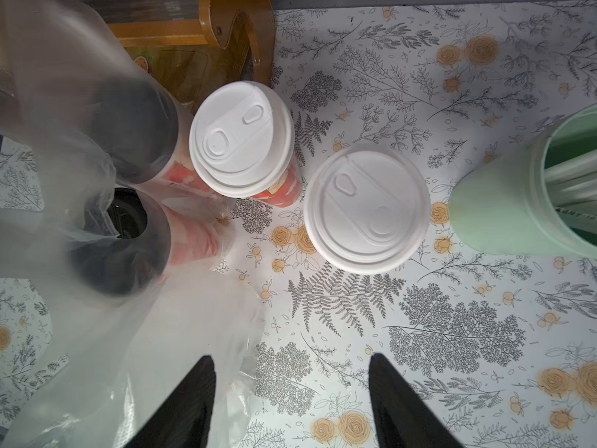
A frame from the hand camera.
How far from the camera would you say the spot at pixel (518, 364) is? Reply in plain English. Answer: Roughly 31.1 centimetres.
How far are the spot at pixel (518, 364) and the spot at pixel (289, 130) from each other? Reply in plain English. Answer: That's roughly 37.2 centimetres.
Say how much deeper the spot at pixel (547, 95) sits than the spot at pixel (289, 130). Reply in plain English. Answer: 13.4 centimetres farther.
